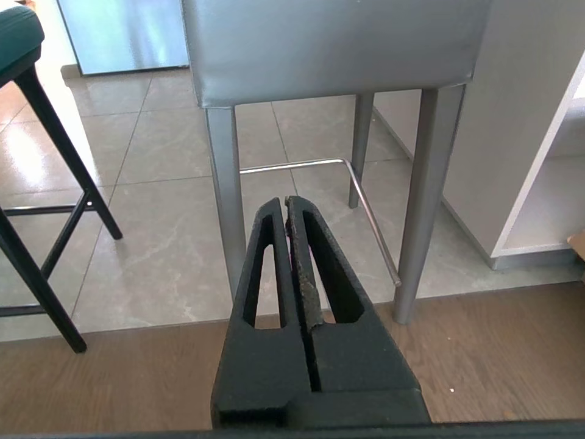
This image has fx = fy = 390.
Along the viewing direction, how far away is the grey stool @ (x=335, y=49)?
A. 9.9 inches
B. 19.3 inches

B

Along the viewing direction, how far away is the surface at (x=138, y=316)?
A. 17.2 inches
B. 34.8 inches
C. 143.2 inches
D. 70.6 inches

B

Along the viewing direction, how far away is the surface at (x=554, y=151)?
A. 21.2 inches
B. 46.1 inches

B

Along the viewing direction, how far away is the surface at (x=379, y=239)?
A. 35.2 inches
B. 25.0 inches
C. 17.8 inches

A

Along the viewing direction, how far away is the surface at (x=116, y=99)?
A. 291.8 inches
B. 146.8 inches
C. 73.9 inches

C

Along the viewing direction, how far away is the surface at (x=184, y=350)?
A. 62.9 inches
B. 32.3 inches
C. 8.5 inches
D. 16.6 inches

B

